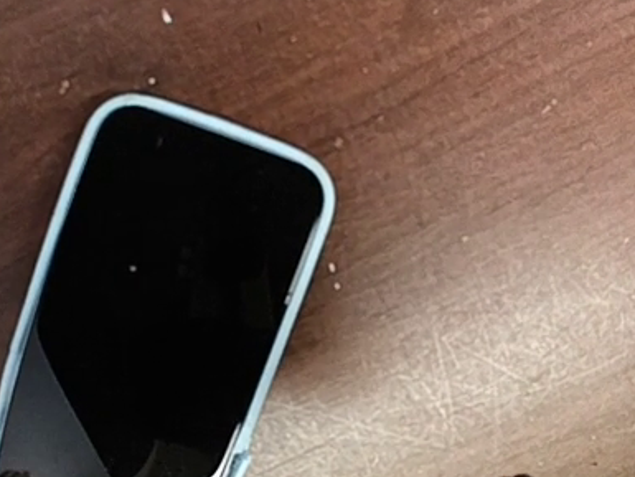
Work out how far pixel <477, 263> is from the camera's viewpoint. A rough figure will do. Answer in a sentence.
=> Seen from the camera, pixel <477, 263> lies at a depth of 7 inches.
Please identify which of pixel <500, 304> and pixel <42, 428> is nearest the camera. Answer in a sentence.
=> In this photo, of pixel <500, 304> and pixel <42, 428>, the one closer to the camera is pixel <42, 428>.
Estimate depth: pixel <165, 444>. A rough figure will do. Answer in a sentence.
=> Measured from the camera, pixel <165, 444> is 6 inches away.
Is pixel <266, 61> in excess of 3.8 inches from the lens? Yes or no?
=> yes
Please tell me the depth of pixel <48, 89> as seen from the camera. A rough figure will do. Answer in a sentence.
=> The distance from the camera to pixel <48, 89> is 6 inches.
